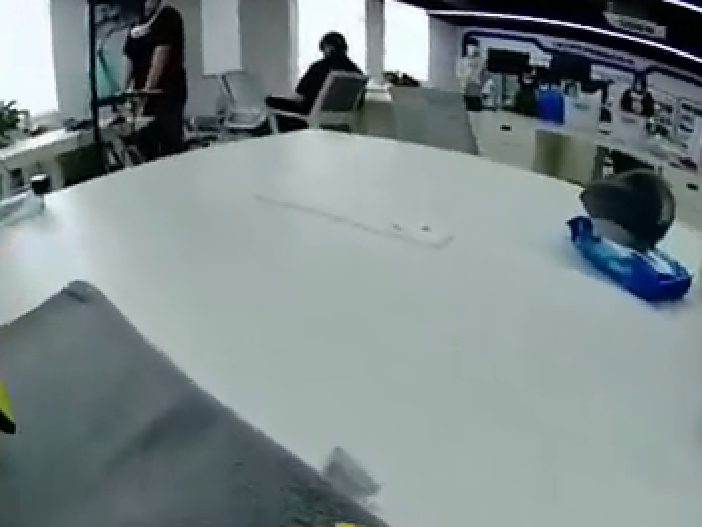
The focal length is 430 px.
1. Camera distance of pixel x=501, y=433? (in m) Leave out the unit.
0.22
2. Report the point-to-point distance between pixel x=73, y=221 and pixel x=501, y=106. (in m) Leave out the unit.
3.59
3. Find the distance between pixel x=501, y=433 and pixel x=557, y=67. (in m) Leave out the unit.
6.27
